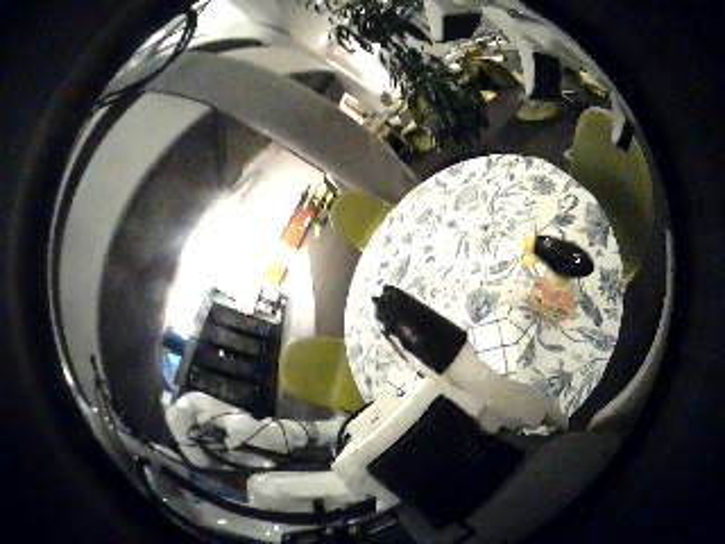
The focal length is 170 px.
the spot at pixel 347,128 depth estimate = 134.0 cm
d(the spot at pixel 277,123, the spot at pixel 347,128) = 66.1 cm
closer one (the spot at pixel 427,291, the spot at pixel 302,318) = The spot at pixel 427,291
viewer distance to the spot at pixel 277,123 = 116.5 cm
